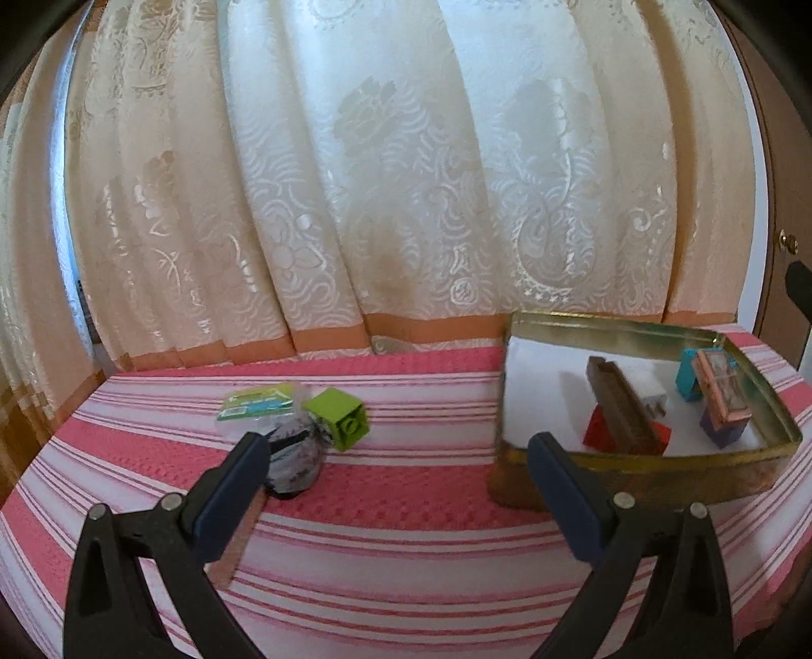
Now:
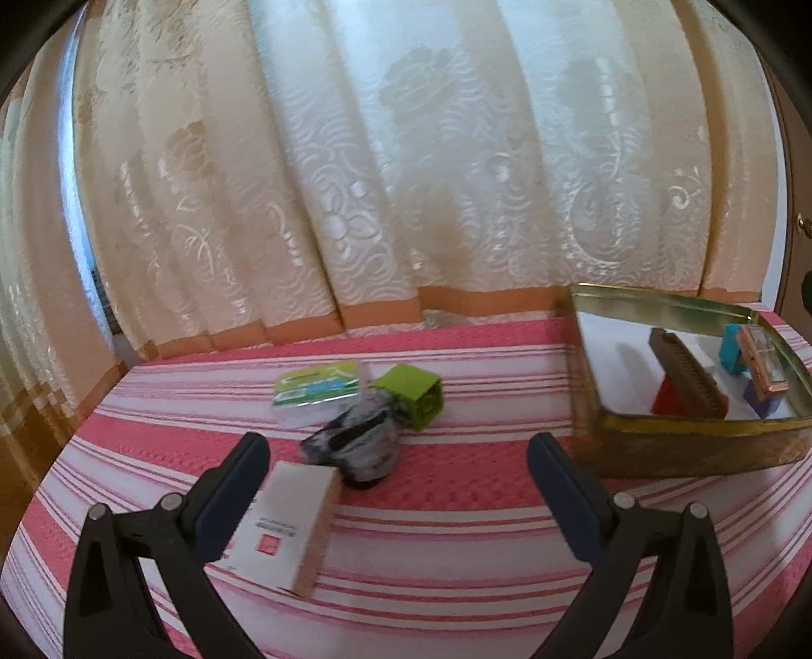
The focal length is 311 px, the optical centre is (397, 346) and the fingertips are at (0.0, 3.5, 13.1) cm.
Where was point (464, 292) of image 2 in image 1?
[407, 319]
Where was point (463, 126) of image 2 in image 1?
[404, 158]
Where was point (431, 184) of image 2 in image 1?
[375, 215]
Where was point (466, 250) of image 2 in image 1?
[408, 279]
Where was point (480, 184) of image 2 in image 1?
[420, 214]
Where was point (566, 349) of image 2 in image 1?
[501, 376]
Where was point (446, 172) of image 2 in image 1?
[389, 203]
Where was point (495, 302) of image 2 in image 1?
[437, 330]
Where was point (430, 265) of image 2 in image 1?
[376, 293]
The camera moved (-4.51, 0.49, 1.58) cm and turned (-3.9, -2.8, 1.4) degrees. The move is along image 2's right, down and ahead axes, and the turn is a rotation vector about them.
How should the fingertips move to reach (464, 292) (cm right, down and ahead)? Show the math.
In image 1: (407, 319)
Lens distortion: small
Without the rotation = (407, 319) rotated by (3.9, 2.8, -1.4) degrees = (421, 297)
Disparity in x = 421 - 464 = -43 px
Pixels from centre = 421 - 397 = 24 px
Depth = (focal length * move right - pixels from centre * move ahead) / disparity = (311 * (-4.51) - 24 * 1.58) / (-43) = (-1402.61 - 37.92) / (-43) = -1440.53 / (-43) = 33.5 cm
Right of the camera ~ 7.4 cm
Down from the camera ~ -6.1 cm
Offset = (right, down, depth) - fingertips = (7.4, -6.1, 33.5) - (0.0, 3.5, 13.1) = (7.4, -9.6, 20.4) cm
Between the fingers? no
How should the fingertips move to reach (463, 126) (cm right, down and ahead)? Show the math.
In image 1: (404, 158)
Lens distortion: too large to triangulate
Depth ~ 22.5 cm
Right of the camera ~ 6.0 cm
Down from the camera ~ -19.9 cm
Offset = (right, down, depth) - fingertips = (6.0, -19.9, 22.5) - (0.0, 3.5, 13.1) = (6.0, -23.4, 9.4) cm
Between the fingers? no
